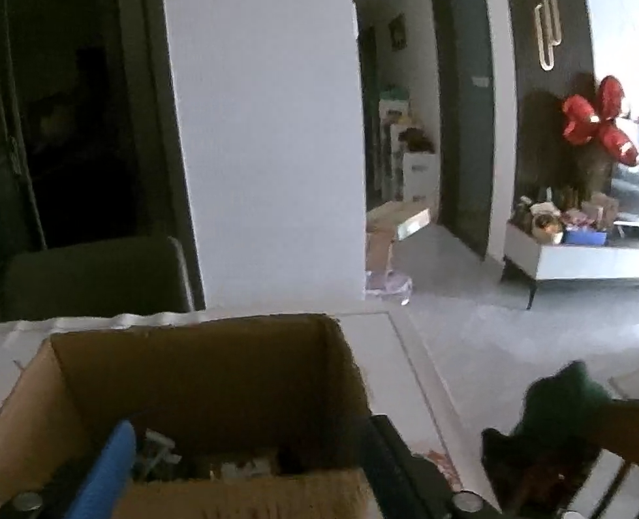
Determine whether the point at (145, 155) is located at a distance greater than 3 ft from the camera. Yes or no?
yes
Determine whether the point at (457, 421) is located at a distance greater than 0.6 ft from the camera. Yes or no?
yes
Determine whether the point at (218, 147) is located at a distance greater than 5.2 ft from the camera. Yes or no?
no
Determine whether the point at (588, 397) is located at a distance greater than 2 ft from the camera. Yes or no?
no
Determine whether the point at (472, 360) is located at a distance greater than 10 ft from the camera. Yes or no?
no
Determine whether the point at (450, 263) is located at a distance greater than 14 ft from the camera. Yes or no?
no
